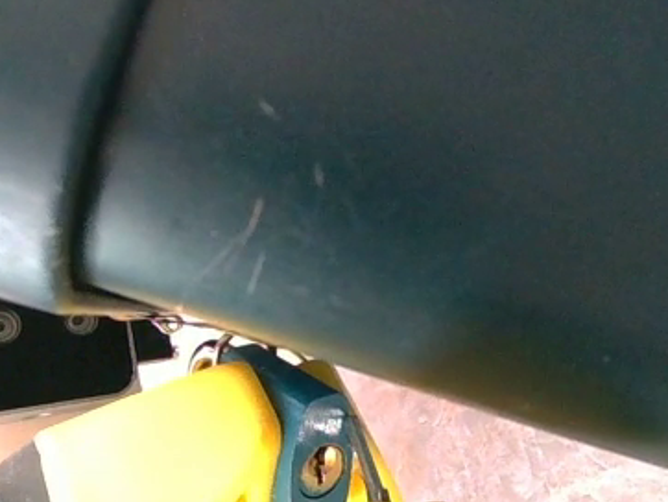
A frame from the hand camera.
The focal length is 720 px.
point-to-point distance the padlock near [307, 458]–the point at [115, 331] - 10.2 centimeters
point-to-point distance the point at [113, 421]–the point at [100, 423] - 0.2 centimeters
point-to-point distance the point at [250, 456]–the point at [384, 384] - 33.5 centimeters
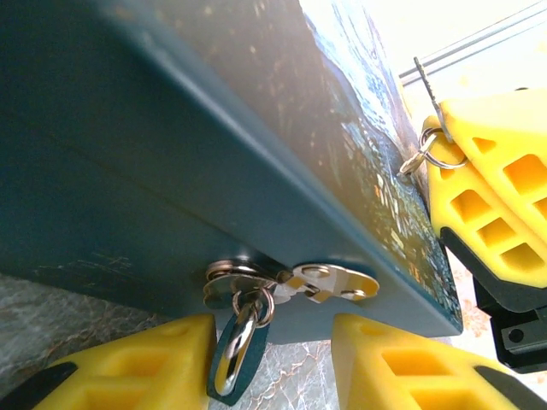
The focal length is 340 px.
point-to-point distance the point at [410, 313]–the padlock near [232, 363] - 4.7 centimeters
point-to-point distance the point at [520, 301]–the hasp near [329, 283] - 9.0 centimeters
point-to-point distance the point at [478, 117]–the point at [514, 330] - 9.7 centimeters
